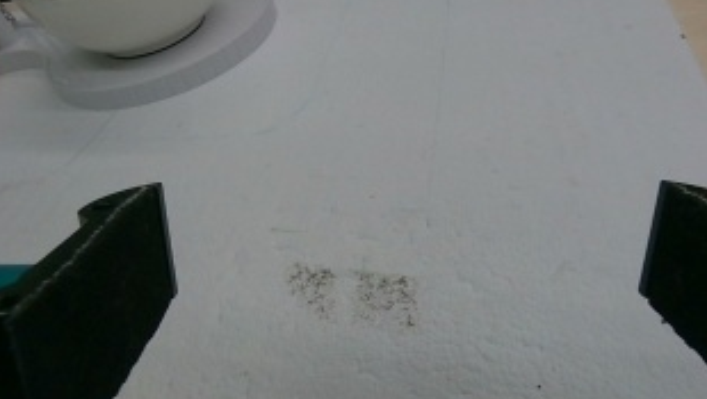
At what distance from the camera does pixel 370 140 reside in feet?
0.79

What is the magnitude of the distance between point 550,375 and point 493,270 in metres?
0.04

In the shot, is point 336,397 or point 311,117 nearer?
point 336,397

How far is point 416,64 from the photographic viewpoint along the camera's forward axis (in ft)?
0.92

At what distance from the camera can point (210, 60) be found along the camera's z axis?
307mm

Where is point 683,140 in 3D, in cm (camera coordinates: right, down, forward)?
(13.6, -2.5, 20.3)

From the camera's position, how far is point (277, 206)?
0.728 feet

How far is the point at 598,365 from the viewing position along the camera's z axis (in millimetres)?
149

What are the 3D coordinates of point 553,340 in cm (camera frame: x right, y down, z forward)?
(6.3, 4.4, 15.6)

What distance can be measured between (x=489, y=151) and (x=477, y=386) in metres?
0.11

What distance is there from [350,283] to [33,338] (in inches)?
5.33

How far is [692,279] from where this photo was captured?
7.8cm

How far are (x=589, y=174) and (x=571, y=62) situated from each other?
3.27 inches

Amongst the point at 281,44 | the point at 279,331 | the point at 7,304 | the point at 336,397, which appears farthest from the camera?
the point at 281,44

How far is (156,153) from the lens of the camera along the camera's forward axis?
267mm

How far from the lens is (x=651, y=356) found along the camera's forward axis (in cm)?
14.8

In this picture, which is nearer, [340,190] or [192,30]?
[340,190]

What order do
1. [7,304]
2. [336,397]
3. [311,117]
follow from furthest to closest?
[311,117]
[336,397]
[7,304]

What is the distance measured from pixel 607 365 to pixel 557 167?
0.09 m

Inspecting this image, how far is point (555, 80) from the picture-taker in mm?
246

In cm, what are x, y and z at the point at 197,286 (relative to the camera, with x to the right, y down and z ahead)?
(-6.3, 3.5, 19.9)

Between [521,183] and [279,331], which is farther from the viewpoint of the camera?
[521,183]

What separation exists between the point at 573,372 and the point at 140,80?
10.98 inches
